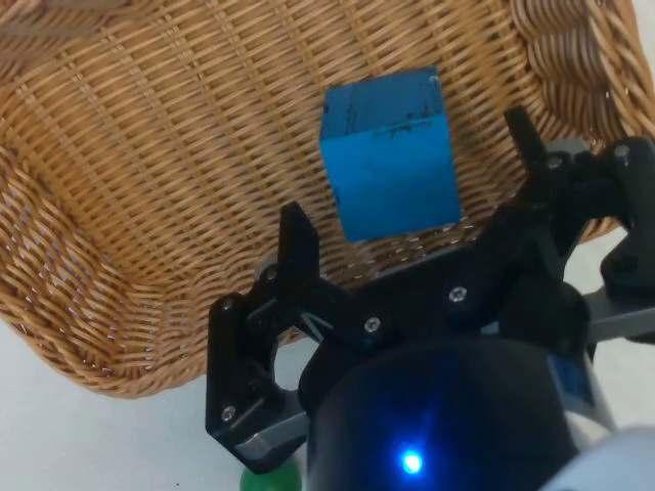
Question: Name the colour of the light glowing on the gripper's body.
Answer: Bright blue

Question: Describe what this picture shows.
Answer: A black robotic gripper with open fingers is positioned over a woven basket holding a single block, with a round green object partly visible below the gripper on a pale surface.

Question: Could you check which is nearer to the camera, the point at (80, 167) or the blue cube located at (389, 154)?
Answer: The blue cube located at (389, 154).

